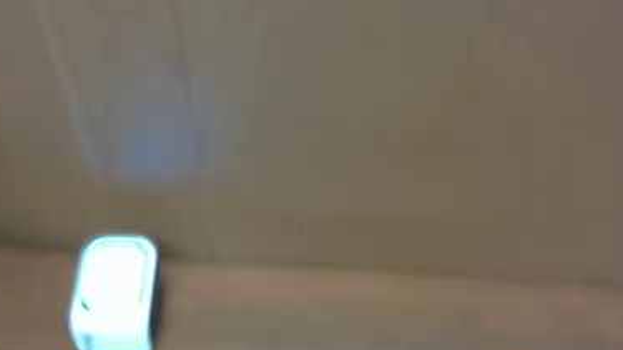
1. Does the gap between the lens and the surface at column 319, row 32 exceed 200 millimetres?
yep
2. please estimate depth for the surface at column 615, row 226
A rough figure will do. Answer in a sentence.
The camera is 643 millimetres from the surface at column 615, row 226.
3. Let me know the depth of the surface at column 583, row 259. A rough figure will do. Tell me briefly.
679 millimetres from the camera.
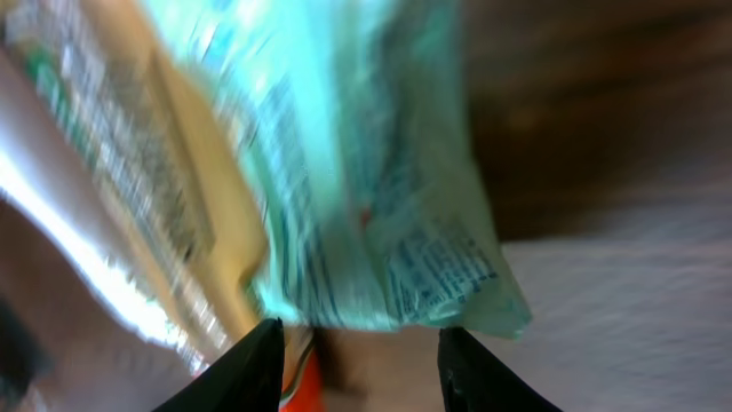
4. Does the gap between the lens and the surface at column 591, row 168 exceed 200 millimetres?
nope
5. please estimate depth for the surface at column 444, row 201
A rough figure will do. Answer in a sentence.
The camera is 79 millimetres from the surface at column 444, row 201.
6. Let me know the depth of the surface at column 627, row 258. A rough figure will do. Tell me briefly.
93 millimetres from the camera.
